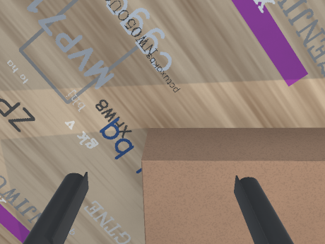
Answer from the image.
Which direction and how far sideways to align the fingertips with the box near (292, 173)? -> Right by 0.082 metres
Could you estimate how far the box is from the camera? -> 0.153 metres
